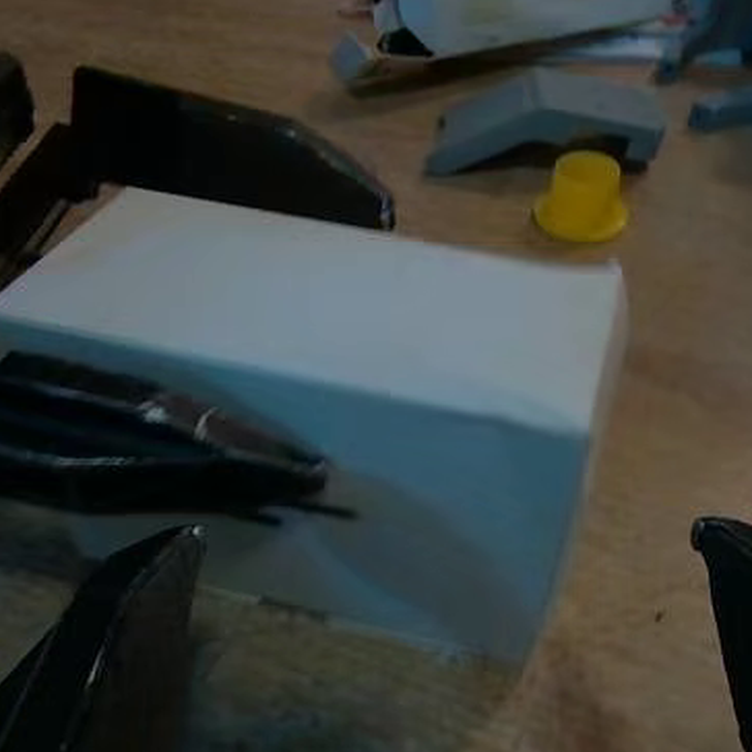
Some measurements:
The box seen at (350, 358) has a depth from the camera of 12.2 cm.
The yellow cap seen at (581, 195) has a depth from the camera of 25.1 cm.
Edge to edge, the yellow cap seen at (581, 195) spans 2.6 cm.
